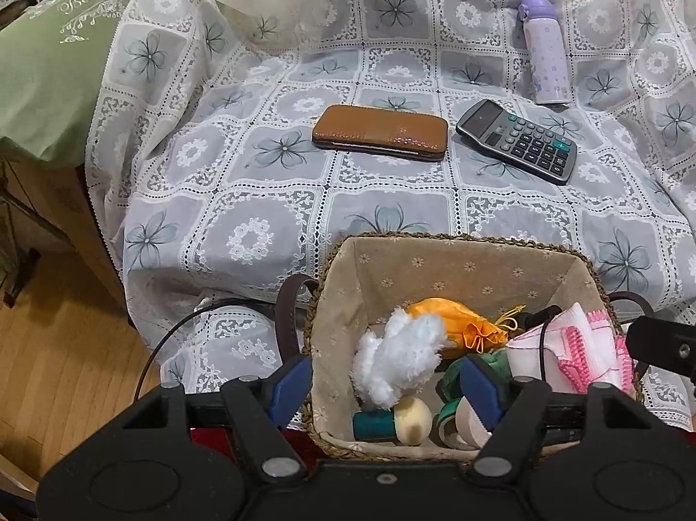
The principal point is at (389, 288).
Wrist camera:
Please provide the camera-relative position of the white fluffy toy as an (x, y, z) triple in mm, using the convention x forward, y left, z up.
(222, -2, -55)

